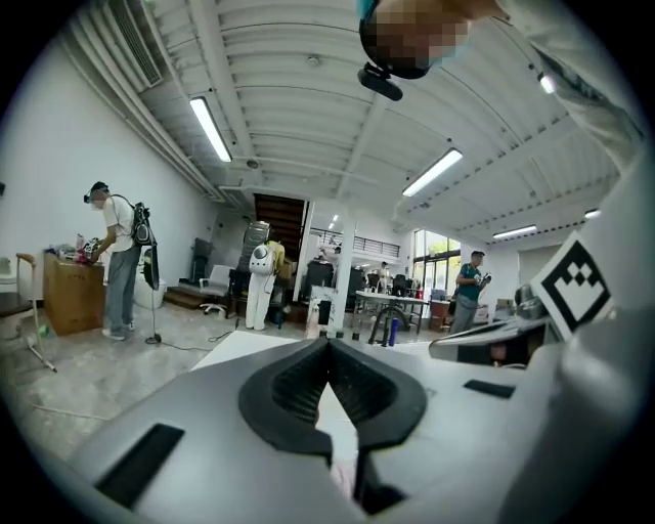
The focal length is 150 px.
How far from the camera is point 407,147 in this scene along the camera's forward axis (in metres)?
1.775

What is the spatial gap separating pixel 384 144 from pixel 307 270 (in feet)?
9.096

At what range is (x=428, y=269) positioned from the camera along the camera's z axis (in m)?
5.558

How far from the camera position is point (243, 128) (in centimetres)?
165.7

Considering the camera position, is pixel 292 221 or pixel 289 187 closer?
pixel 289 187

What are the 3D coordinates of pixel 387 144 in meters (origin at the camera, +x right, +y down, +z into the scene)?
(0.882, -1.674, 1.818)

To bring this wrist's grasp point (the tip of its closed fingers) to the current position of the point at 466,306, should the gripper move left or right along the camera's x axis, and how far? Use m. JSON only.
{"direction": "right", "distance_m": 2.212}

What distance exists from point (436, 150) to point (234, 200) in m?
4.439

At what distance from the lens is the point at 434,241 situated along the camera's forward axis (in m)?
5.508

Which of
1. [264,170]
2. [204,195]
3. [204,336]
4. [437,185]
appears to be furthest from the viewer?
[204,195]

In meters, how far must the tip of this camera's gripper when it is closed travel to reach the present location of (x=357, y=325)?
3.340

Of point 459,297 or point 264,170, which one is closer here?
point 459,297

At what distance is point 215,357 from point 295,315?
98.11 inches

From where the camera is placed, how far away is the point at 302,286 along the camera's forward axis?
3.478 m

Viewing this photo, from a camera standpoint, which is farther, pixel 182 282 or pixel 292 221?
pixel 292 221

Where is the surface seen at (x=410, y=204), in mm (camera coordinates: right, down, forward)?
(2004, -1353, 3253)

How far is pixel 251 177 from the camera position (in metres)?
2.971

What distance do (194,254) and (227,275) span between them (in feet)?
4.331

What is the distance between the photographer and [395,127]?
1.502m

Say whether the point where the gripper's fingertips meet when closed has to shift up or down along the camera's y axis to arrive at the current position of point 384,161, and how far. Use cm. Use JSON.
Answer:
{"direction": "up", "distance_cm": 167.6}

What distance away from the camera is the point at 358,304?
3303 mm

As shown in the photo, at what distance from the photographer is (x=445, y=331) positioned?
10.698 ft

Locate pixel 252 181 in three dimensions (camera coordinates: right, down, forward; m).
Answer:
(-1.637, -1.785, 3.040)

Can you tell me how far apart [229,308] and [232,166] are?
279.7 centimetres

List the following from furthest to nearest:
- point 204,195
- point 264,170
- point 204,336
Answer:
point 204,195 → point 264,170 → point 204,336

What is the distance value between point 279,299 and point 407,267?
4.968 metres

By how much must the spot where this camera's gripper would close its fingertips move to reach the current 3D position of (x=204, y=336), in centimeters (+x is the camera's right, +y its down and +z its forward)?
(-155.7, 90.2, 144.9)
